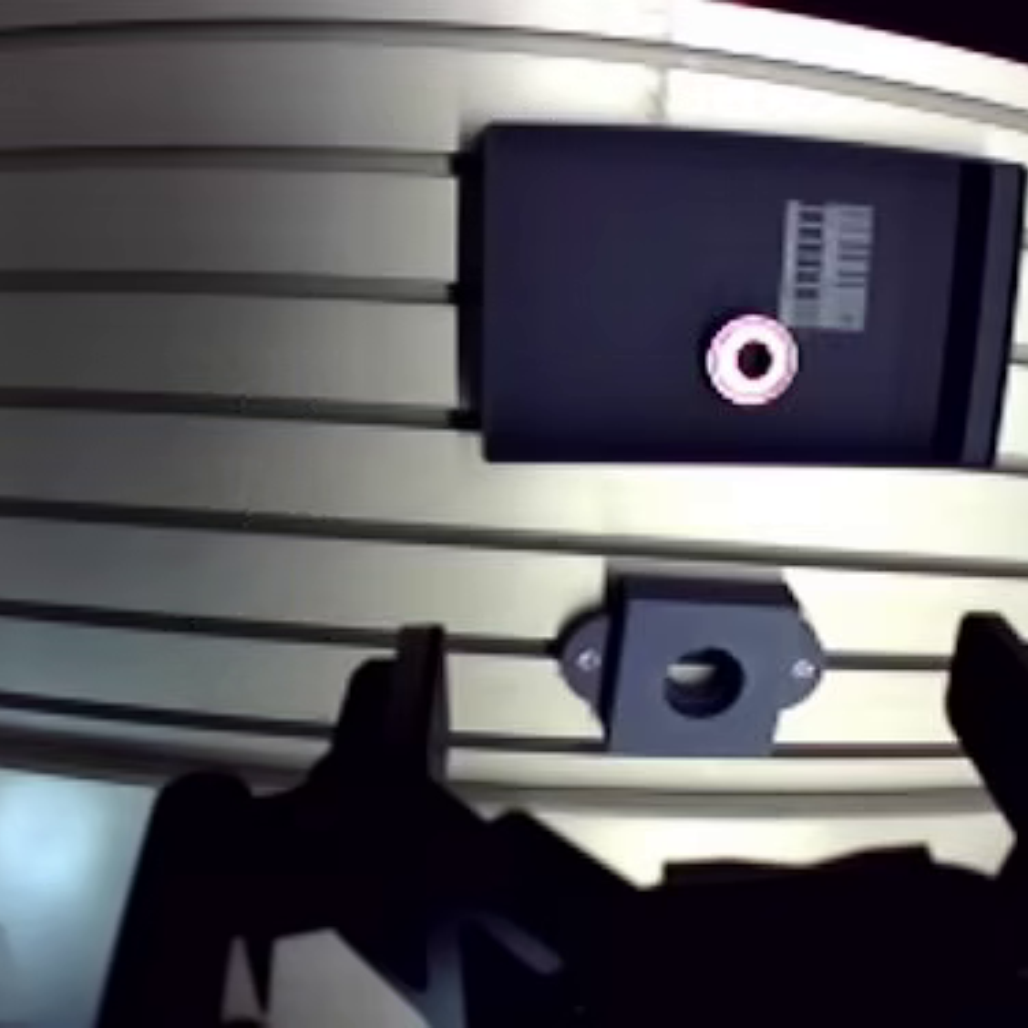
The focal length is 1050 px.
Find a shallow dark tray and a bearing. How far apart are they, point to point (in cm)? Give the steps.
Shallow dark tray: pixel (597, 299), depth ≈ 39.4 cm
Bearing: pixel (753, 359), depth ≈ 40.2 cm
Gap across the image ≈ 6.5 cm
Depth gap = 40.2 − 39.4 = 0.8 cm
Distance = √(gap across the image² + depth gap²) = √(6.5² + 0.8²) = 6.5 cm
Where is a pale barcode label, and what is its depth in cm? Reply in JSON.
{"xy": [829, 269], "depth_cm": 39.1}
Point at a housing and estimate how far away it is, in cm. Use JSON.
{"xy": [698, 671], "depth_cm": 46.1}
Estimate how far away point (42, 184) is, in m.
0.372
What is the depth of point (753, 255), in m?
0.389
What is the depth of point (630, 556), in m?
0.441
